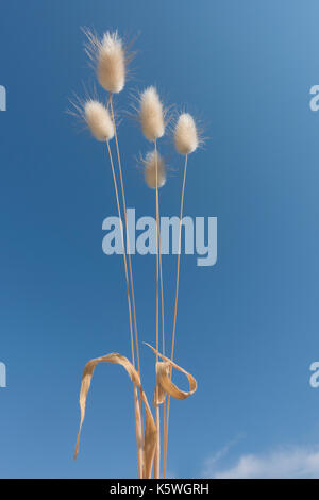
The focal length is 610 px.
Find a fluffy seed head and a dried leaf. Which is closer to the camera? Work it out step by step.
Fluffy seed head: at (112, 63), depth ≈ 30.6 cm
Dried leaf: at (136, 382), depth ≈ 27.8 cm
Comparison: 27.8 < 30.6
Closer to the camera: dried leaf
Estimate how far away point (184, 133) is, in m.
0.317
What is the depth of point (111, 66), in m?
0.306
